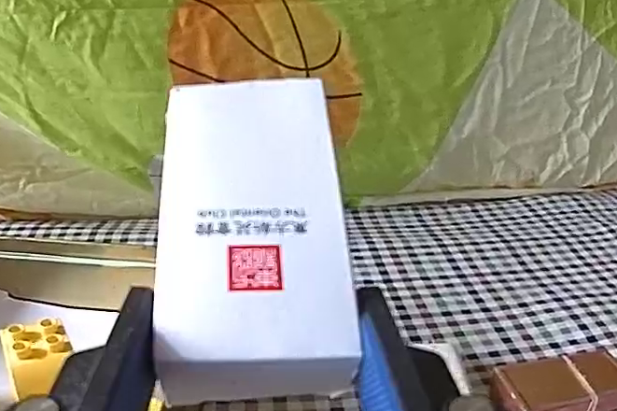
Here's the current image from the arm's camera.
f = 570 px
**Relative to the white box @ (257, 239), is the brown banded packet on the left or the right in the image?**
right

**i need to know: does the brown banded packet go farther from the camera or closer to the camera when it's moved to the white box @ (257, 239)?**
closer

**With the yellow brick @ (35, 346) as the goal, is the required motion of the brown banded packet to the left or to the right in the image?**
left

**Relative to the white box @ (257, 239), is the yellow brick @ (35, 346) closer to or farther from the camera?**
farther

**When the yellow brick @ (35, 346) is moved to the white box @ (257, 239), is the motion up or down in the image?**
up

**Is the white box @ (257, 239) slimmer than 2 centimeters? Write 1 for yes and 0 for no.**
0

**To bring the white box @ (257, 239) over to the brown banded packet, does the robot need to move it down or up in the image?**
down

